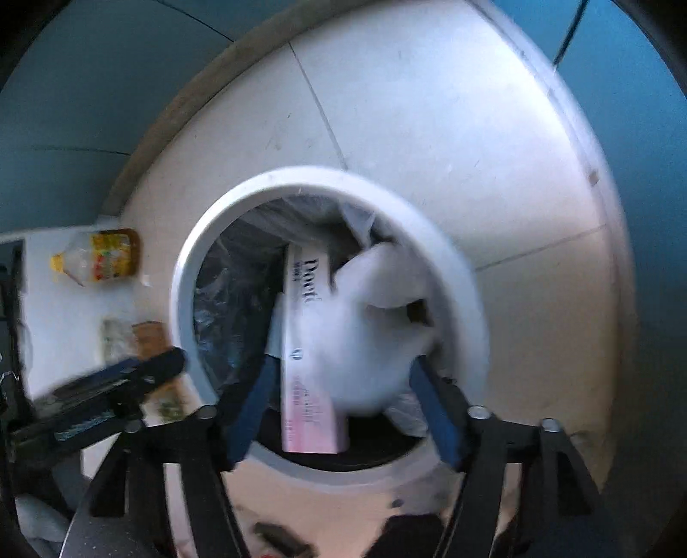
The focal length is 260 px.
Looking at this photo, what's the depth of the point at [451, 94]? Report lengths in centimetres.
27.6

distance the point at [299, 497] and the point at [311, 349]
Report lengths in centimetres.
65.5

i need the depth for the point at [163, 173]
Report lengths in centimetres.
53.7

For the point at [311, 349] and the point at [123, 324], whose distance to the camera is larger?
point at [123, 324]

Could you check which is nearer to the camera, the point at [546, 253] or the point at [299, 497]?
point at [546, 253]

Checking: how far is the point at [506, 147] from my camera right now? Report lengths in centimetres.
26.7

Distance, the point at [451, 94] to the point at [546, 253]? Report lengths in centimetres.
25.7

